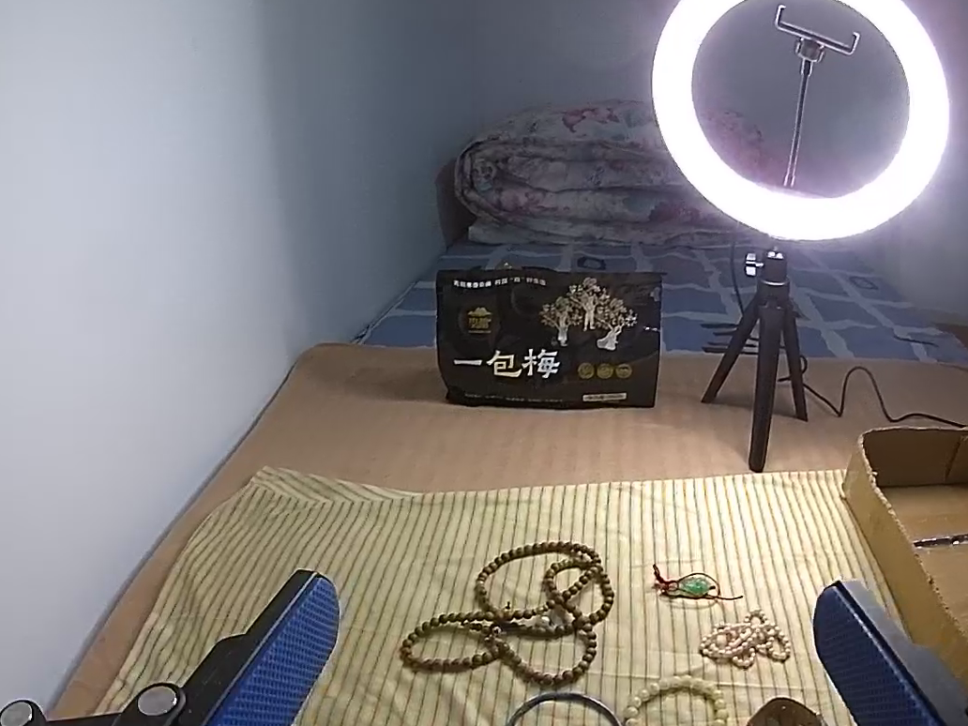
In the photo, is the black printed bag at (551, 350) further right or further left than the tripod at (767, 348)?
left

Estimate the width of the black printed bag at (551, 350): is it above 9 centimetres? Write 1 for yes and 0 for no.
1

